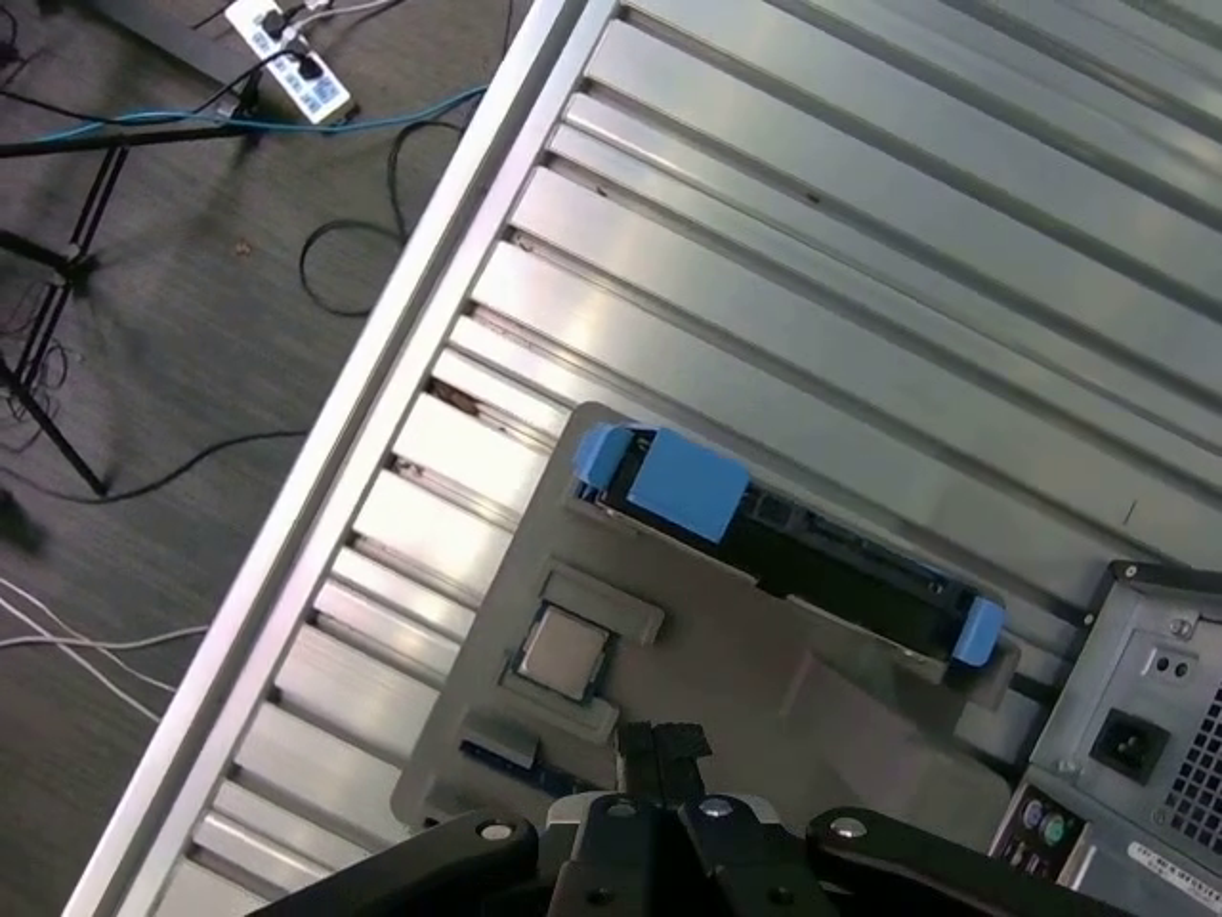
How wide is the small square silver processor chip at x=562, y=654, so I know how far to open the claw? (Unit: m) Around 0.033 meters
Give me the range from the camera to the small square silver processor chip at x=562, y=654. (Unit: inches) Around 13.0 inches
